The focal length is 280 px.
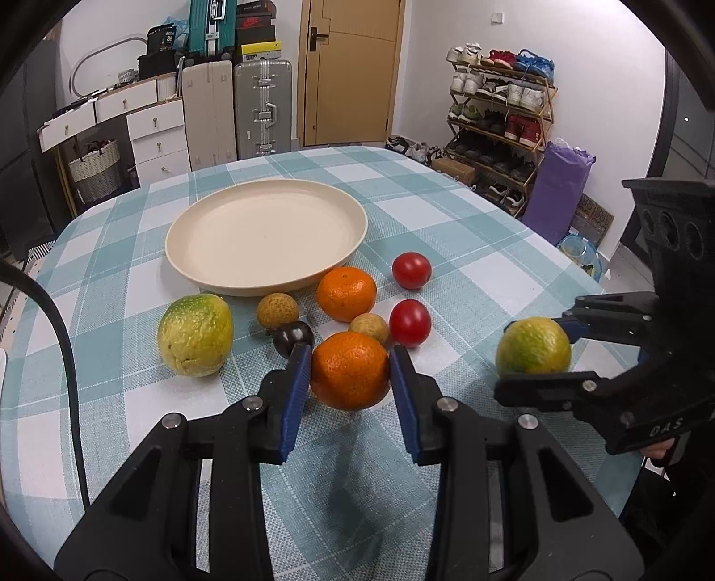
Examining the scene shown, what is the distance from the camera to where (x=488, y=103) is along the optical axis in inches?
52.81

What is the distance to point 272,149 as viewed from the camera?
1538mm

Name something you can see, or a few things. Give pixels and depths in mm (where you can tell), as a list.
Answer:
- dark plum (293, 338)
- empty cream plate (268, 235): 270 mm
- shoe rack (501, 116): 1283 mm

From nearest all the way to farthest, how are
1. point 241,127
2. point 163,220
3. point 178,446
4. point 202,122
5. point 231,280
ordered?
point 178,446, point 231,280, point 163,220, point 202,122, point 241,127

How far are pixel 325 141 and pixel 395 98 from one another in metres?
0.831

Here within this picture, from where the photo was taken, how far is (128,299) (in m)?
0.193

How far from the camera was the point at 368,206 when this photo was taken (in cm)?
34.0

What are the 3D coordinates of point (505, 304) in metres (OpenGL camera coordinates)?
(0.142, -0.022, -0.222)

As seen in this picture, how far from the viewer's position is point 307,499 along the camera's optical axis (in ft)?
0.348

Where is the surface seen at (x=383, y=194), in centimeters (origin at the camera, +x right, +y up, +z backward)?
(4.7, 11.9, -37.1)

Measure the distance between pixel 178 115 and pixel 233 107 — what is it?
0.330 metres

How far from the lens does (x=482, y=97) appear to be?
1221mm

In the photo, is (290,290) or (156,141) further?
(156,141)

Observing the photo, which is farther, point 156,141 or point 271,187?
point 156,141

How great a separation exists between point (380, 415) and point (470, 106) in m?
1.940

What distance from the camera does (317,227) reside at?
28.5 centimetres

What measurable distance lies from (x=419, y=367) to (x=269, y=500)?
0.411 feet

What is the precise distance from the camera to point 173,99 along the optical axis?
1039 mm
